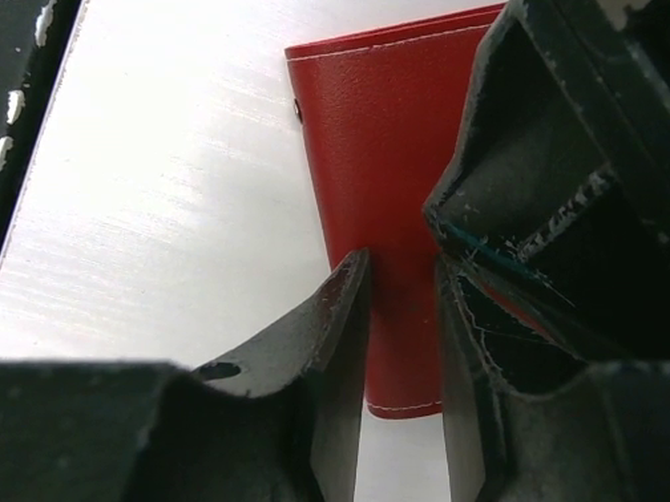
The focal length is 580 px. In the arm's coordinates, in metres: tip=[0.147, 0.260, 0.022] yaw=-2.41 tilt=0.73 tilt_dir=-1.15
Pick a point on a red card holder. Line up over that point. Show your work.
Red card holder: pixel (379, 80)
Spot straight below the gripper: (399, 258)
Error right in the image ≈ -0.006 m
Error up in the image ≈ 0.046 m
Image right, in the arm's axes = (cos(yaw), sin(yaw)) = (cos(-2.41), sin(-2.41)) = (-0.744, -0.668)
Image up, in the arm's axes = (-sin(yaw), cos(yaw)) = (0.668, -0.744)
Move = error right × image right + error up × image up = -0.006 × (-0.744, -0.668) + 0.046 × (0.668, -0.744) = (0.035, -0.030) m
Goal = tip + move = (0.147, 0.260) + (0.035, -0.030) = (0.182, 0.230) m
Distance to move = √(0.035² + (-0.030)²) = 0.046 m
Lined up already (within 0.02 m)? 0.046 ≥ 0.02, so no
